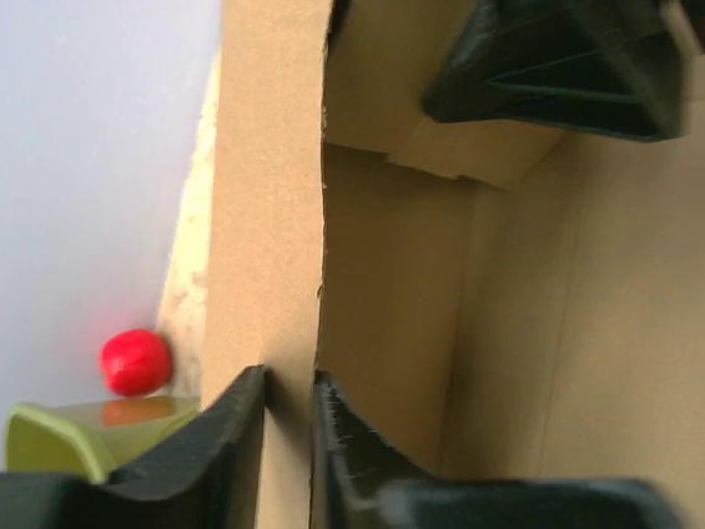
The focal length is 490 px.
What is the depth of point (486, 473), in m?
0.261
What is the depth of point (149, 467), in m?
0.076
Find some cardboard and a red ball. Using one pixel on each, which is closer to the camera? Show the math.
Cardboard: pixel (517, 332), depth: about 24.9 cm
Red ball: pixel (135, 359), depth: about 52.2 cm
Compare the depths: 24.9 < 52.2
Answer: cardboard
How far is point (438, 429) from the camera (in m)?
0.279
